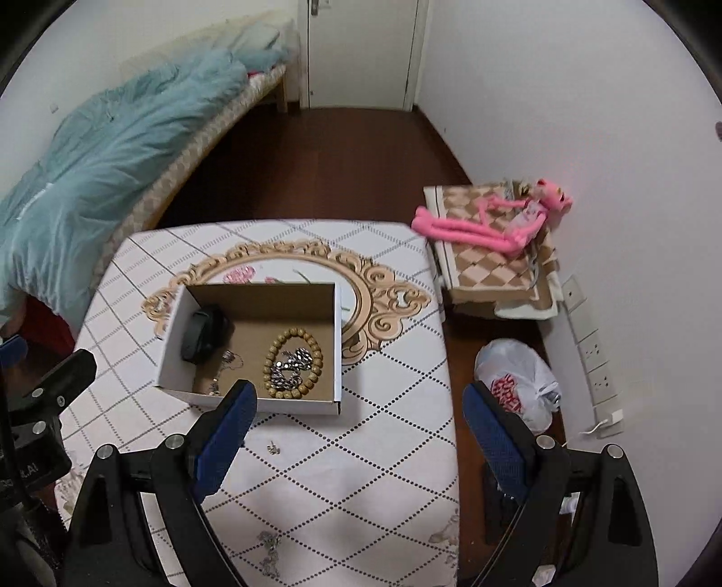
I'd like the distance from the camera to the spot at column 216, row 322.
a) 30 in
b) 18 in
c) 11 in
c)
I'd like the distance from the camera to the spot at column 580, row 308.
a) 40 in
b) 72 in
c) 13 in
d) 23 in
d)
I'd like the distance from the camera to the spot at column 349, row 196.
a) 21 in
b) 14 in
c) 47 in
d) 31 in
c)
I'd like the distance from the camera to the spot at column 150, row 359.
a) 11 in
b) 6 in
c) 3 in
a)
